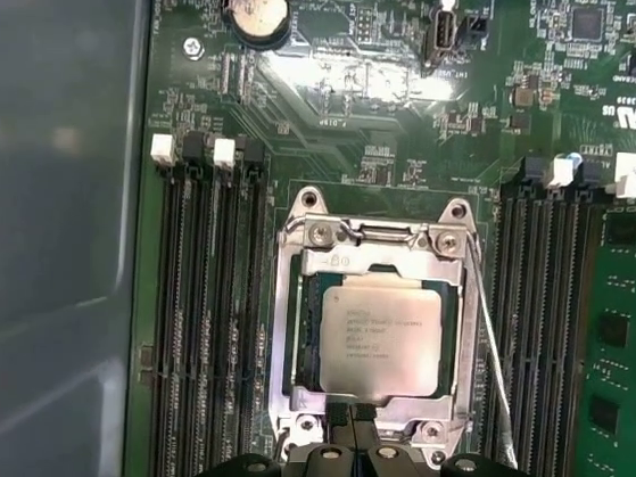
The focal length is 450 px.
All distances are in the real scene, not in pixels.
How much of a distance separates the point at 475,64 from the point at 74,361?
169 millimetres

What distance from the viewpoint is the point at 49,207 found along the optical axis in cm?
11.6

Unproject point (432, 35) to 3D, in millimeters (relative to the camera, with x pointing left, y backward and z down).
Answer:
(-40, -159, -71)

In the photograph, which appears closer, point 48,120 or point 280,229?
point 48,120

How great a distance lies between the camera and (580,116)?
16.9 centimetres

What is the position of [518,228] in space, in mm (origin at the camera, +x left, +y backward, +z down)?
(-74, -166, -4)

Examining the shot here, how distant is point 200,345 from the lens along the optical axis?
165 mm

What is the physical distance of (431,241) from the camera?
16.2cm

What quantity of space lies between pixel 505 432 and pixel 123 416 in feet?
0.47

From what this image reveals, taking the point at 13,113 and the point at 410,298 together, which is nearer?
the point at 13,113

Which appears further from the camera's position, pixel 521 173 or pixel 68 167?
pixel 521 173

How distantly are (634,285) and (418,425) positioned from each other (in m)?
0.09

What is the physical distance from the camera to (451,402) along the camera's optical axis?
0.16 metres

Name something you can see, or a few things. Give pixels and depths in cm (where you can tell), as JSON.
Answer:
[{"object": "thin wire lever", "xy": [495, 358]}, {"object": "coin battery", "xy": [256, 13], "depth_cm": 16.1}, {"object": "cpu cover", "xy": [287, 347], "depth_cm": 16.5}]

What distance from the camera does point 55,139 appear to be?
117 millimetres

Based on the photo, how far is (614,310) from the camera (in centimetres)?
15.1

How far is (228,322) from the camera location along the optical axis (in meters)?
0.17

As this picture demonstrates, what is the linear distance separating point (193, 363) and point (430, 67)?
140mm
